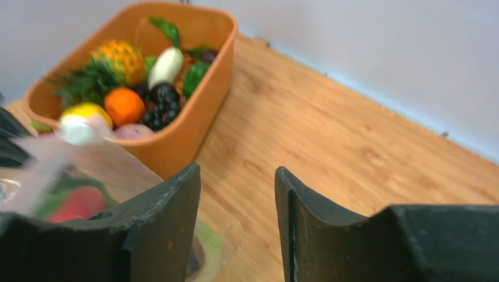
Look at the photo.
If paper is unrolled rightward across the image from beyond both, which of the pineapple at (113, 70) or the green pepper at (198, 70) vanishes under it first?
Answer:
the pineapple
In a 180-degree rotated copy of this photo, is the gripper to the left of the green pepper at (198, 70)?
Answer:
yes
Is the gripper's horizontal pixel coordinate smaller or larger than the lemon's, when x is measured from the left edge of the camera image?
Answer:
larger
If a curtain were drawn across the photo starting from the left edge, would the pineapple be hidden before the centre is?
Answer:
yes
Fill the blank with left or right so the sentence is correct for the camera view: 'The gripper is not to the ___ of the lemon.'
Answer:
left
